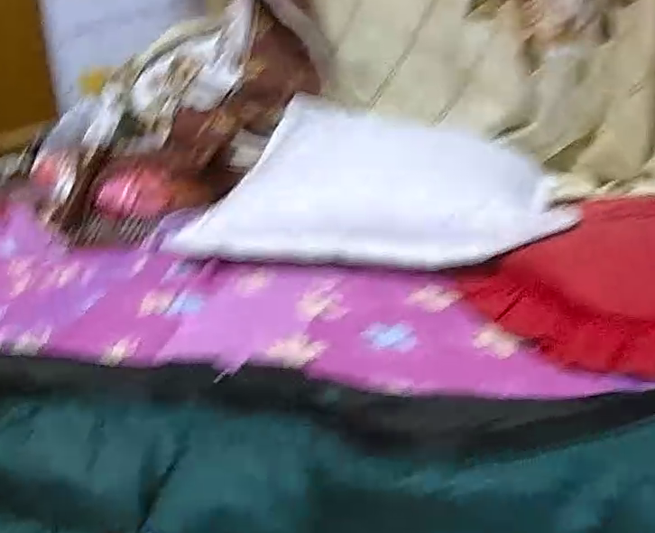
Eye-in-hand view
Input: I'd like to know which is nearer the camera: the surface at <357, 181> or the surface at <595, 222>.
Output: the surface at <595, 222>
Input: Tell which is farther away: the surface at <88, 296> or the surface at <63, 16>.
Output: the surface at <63, 16>
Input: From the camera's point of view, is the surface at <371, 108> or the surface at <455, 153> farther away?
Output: the surface at <371, 108>
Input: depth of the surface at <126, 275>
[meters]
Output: 0.622 m
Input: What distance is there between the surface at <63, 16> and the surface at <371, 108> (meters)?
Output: 0.777 m
